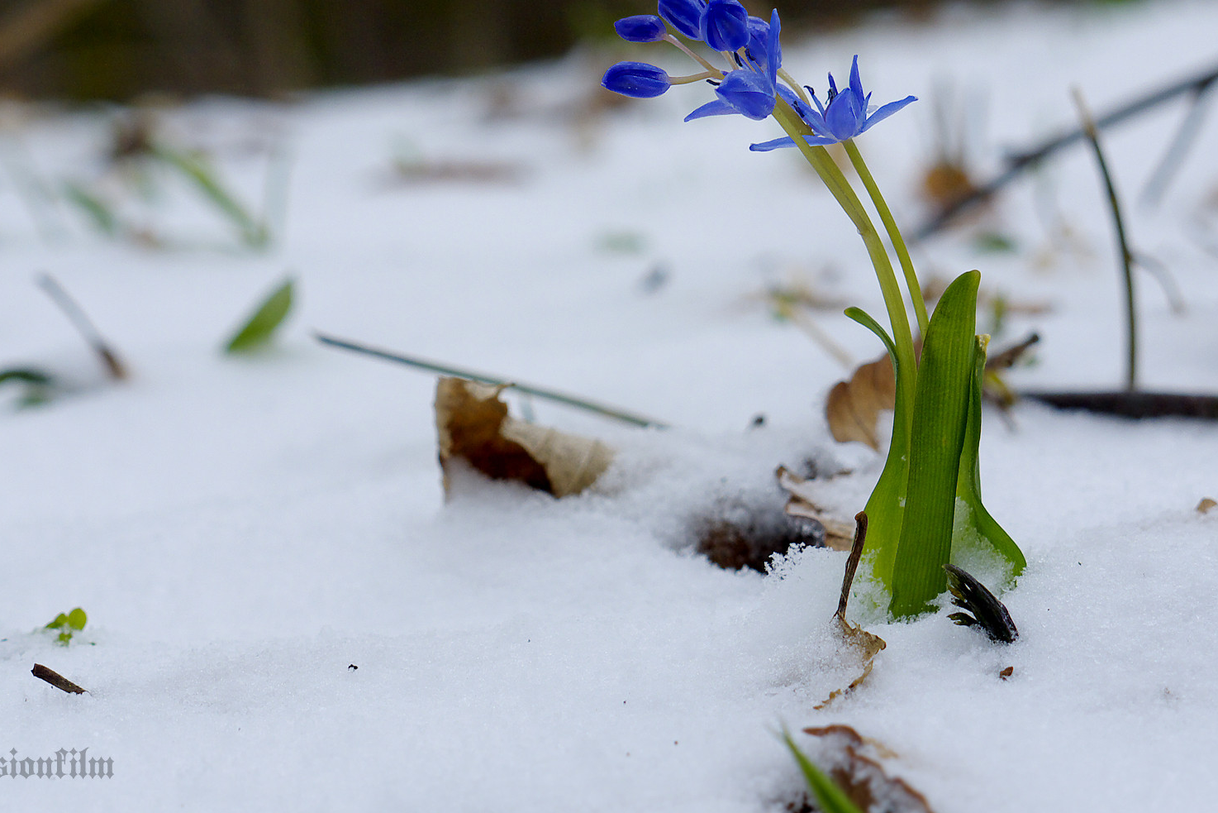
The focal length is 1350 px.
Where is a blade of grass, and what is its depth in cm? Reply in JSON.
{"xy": [488, 380], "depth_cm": 32.1}
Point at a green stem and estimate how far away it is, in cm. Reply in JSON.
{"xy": [893, 235], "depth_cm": 24.7}
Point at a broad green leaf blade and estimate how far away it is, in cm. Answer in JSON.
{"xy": [936, 448], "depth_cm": 24.4}
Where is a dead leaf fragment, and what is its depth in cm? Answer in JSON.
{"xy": [511, 442], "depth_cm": 32.5}
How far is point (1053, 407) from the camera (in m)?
0.36
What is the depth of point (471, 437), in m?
0.33
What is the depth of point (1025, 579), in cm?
26.6
